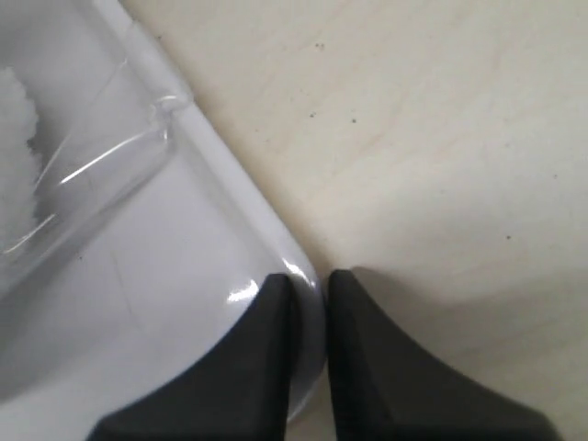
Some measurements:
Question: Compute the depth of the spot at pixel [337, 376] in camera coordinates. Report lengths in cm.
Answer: Roughly 10cm.

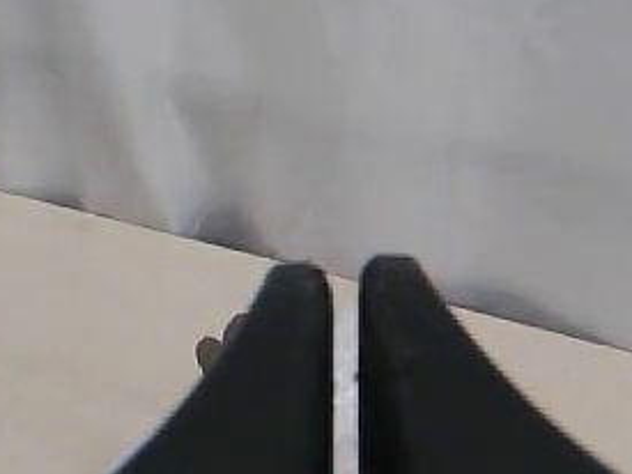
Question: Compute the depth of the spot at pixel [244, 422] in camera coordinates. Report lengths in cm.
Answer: Roughly 9cm.

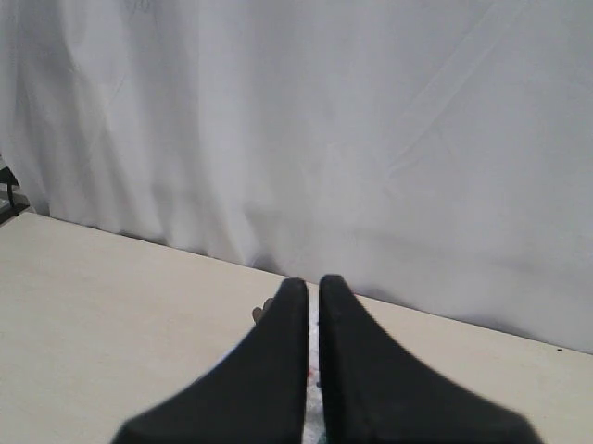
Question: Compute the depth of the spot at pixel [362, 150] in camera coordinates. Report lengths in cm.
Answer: Roughly 61cm.

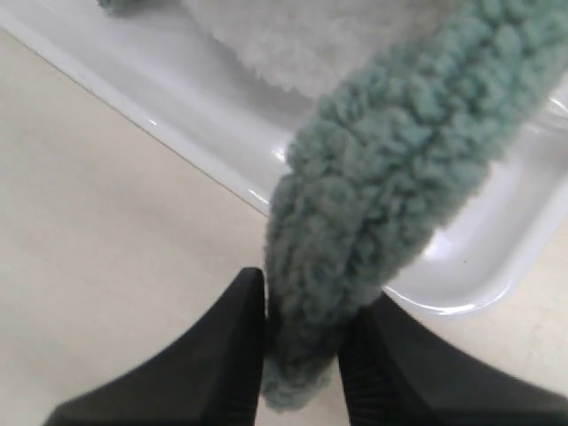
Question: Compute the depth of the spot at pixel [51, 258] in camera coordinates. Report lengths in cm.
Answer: Roughly 19cm.

